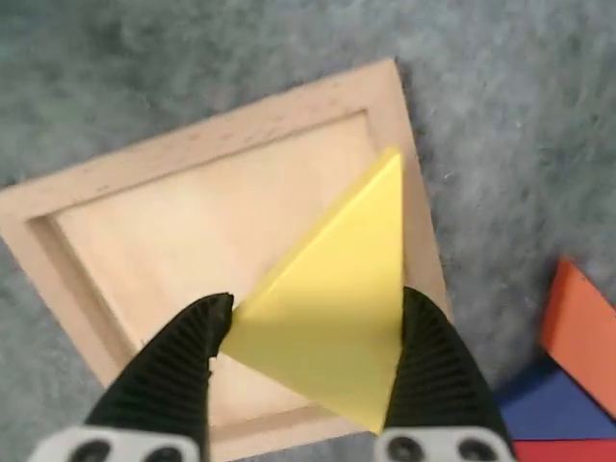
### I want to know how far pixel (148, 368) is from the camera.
90 millimeters

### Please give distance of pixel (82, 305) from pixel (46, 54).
79 millimeters

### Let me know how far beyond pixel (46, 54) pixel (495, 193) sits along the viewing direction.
21 millimeters

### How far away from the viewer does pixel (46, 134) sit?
131 millimeters

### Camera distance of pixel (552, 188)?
143 millimeters

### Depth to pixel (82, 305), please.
148 millimeters

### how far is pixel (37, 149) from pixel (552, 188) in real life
162 millimeters

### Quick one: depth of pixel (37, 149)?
132 millimeters

